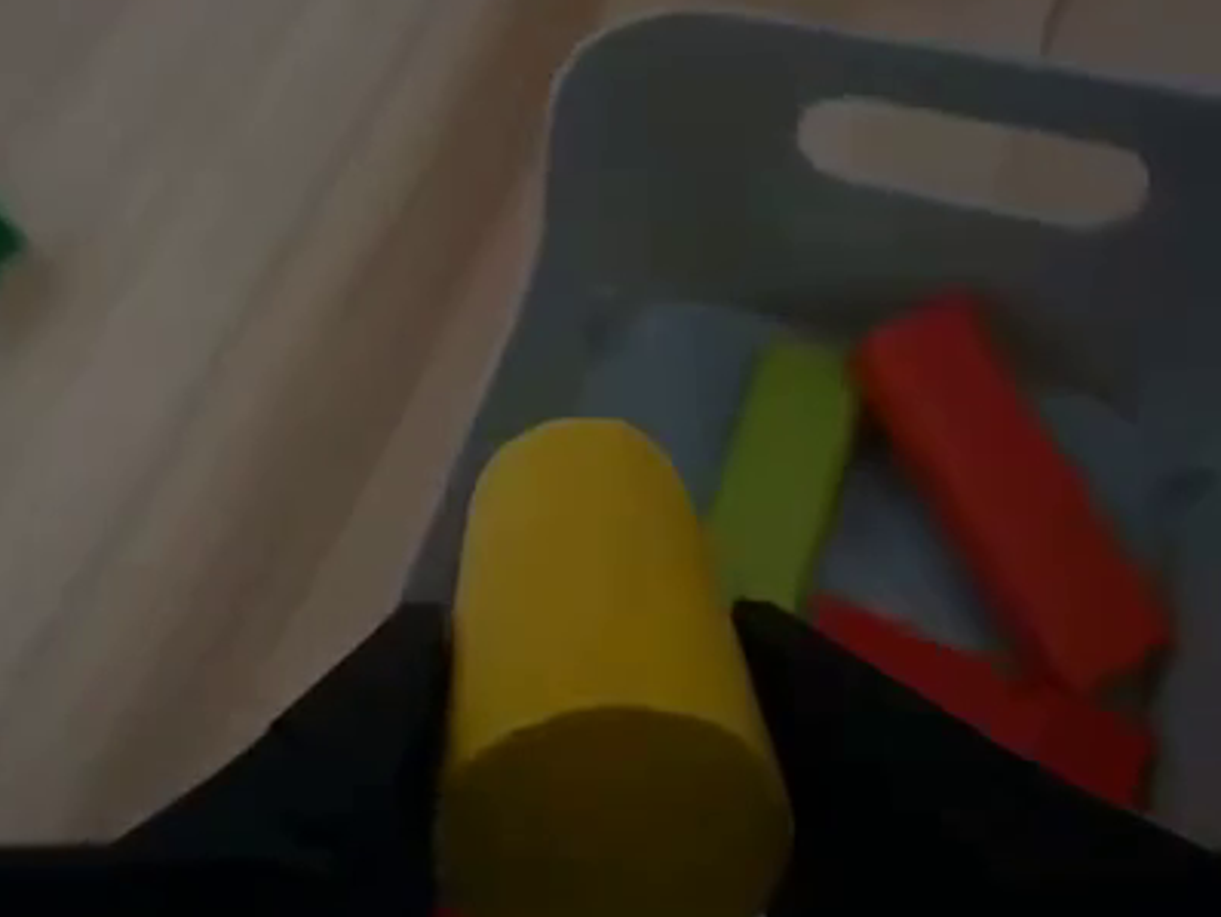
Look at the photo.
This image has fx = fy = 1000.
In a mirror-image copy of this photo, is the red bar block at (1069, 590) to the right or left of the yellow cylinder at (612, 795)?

left

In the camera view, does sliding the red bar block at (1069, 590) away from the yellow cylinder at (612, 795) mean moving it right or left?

right

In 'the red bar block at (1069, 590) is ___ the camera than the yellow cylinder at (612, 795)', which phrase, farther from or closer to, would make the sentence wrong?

closer to

